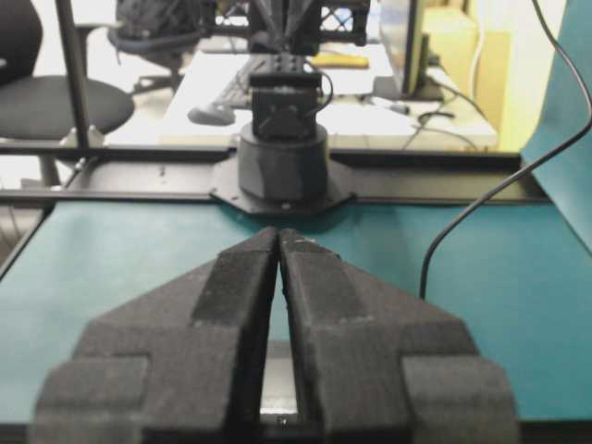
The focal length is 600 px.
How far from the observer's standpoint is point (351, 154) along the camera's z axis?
33.20 inches

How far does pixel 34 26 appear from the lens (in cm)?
189.5

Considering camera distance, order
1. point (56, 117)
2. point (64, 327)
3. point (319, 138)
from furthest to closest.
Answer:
point (56, 117), point (319, 138), point (64, 327)

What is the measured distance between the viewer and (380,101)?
1.16 metres

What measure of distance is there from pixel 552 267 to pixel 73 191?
0.57 metres

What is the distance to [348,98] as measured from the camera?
3.837 feet

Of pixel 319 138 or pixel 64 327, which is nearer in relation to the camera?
pixel 64 327

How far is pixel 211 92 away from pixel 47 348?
74.0 cm

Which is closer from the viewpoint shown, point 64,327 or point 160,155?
point 64,327

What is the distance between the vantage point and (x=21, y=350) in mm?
510

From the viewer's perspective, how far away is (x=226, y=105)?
1.08 metres

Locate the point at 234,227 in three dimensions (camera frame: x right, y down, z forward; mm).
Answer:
(-67, -1, 693)

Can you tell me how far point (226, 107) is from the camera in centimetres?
107.2

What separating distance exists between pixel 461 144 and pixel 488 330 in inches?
20.23

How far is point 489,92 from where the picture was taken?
187.0 cm

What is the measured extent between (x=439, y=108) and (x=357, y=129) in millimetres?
204

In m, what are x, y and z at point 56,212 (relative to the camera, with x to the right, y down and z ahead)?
(-0.278, -0.018, 0.709)

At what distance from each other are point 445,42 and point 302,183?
1.33 metres

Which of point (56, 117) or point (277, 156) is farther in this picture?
point (56, 117)

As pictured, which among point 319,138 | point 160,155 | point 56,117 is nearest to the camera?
point 319,138

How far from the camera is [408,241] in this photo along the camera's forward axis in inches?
26.61

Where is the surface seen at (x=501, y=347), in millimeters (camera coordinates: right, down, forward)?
(189, 108, 540)

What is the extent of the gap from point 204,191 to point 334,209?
167 mm
